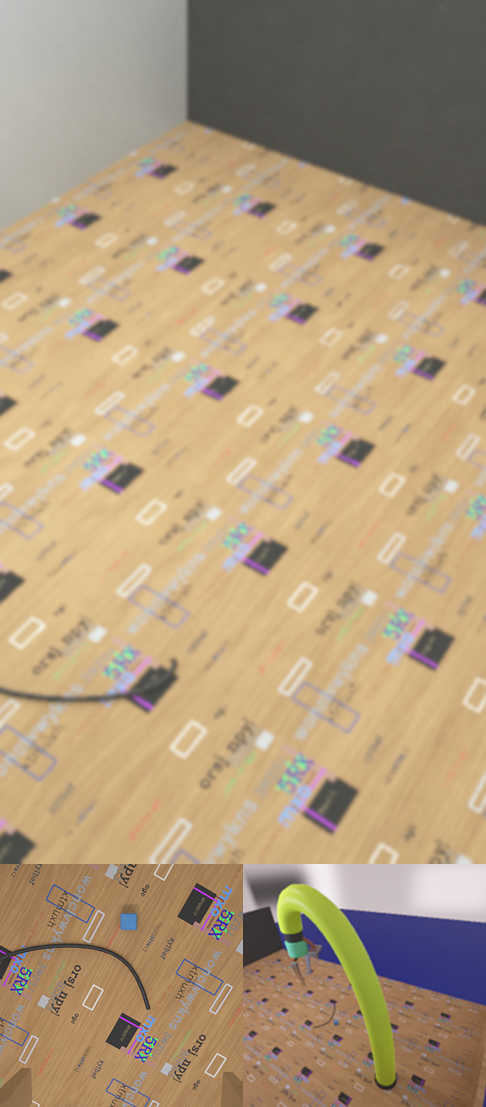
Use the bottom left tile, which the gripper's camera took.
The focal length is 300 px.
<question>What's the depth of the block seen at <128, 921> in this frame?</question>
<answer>392 mm.</answer>
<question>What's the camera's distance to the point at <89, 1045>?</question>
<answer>448 mm.</answer>
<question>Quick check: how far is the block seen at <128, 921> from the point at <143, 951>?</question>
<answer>51 mm.</answer>
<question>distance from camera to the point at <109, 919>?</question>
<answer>416 mm.</answer>
